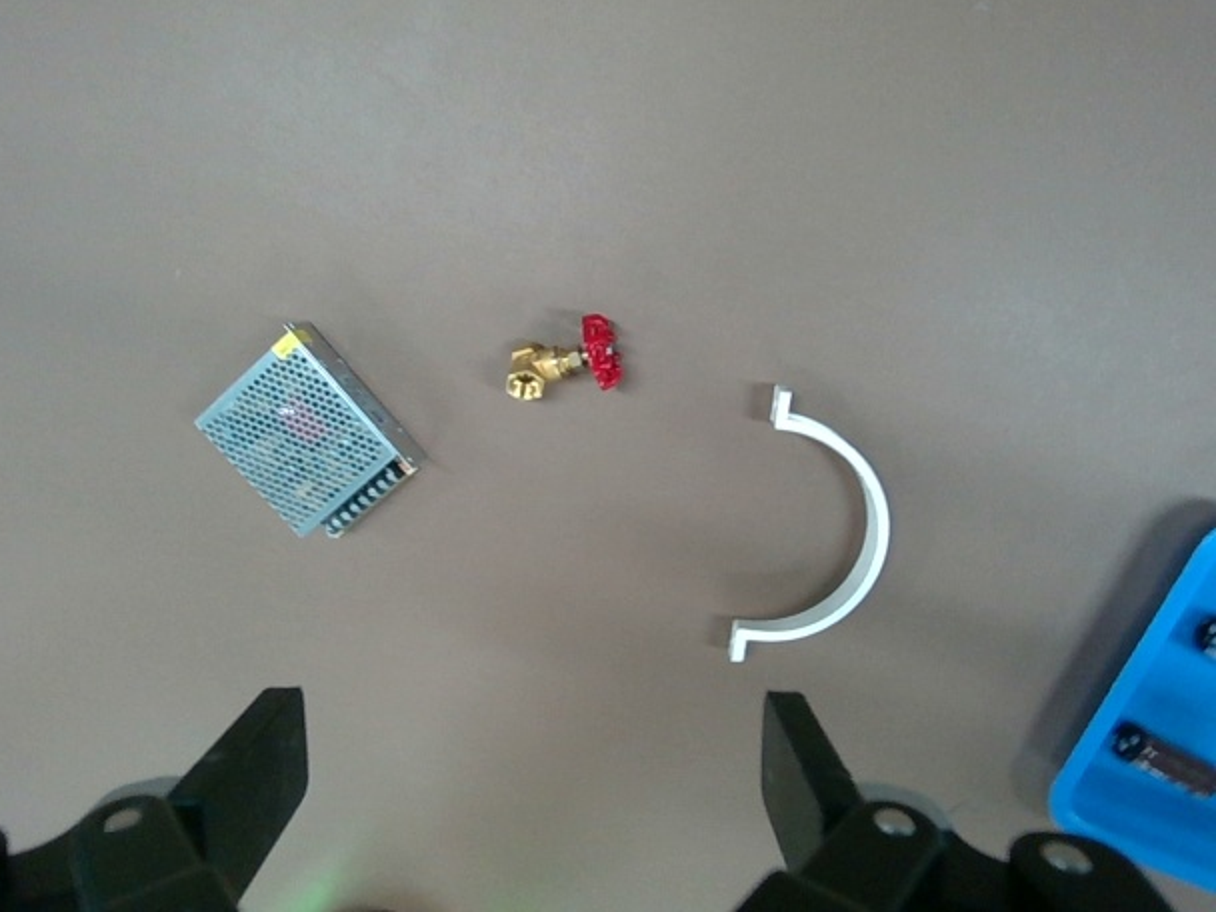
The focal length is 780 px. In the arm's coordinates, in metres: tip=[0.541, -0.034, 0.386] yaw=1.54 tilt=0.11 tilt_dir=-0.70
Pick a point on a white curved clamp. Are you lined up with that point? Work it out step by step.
White curved clamp: at (813, 621)
Going straight down, the gripper lands at: (607, 429)
Offset right in the image ≈ 0.144 m
Offset up in the image ≈ -0.136 m
Image right, in the arm's axes = (cos(yaw), sin(yaw)) = (cos(1.54), sin(1.54)) = (0.031, 1.000)
Image up, in the arm's axes = (-sin(yaw), cos(yaw)) = (-1.000, 0.031)
Move = offset right × image right + offset up × image up = 0.144 × (0.031, 1.000) + (-0.136) × (-1.000, 0.031) = (0.140, 0.140) m
Target = tip + move = (0.541, -0.034) + (0.140, 0.140) = (0.681, 0.106) m
Distance to move = √(0.140² + 0.140²) = 0.198 m
Lined up (within 0.02 m)? 0.198 ≥ 0.02, so no
